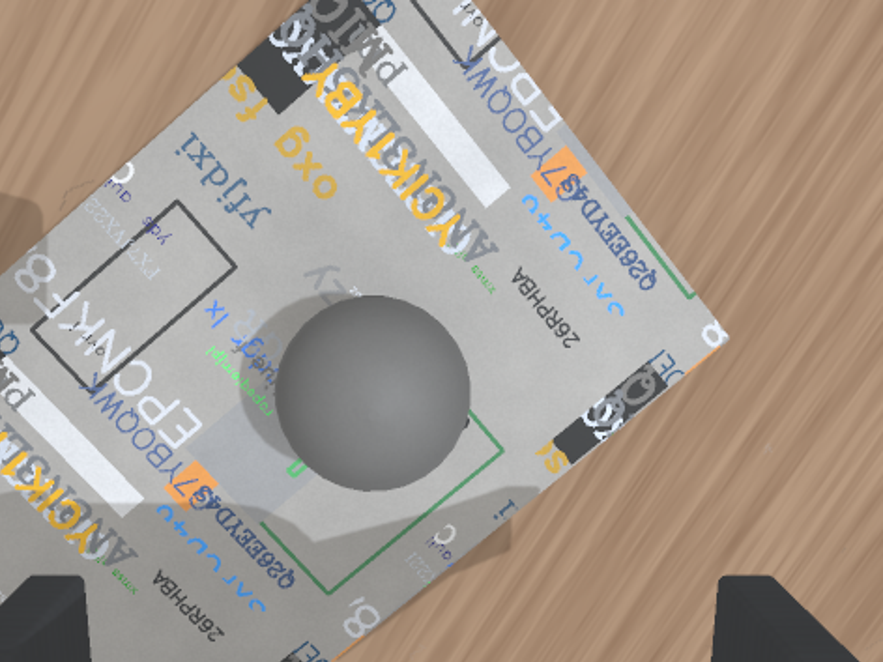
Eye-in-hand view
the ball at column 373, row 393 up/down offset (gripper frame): up 4 cm
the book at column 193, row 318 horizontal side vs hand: left
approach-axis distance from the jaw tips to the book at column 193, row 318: 6 cm
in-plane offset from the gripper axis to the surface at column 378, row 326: left 0 cm; up 5 cm
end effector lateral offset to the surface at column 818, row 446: right 12 cm
